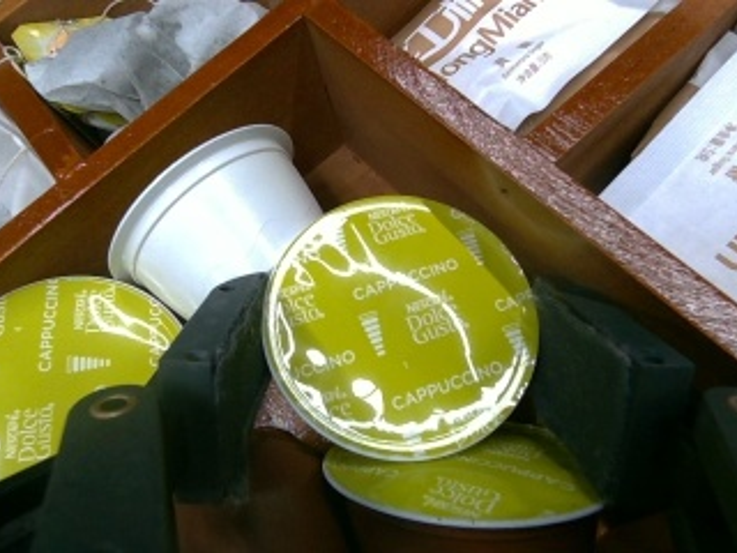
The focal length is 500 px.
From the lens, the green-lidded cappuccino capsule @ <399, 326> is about 8.2 cm away.
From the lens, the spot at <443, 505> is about 7.4 cm away.
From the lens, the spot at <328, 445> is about 9.8 cm away.
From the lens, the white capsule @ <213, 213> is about 10.1 cm away.
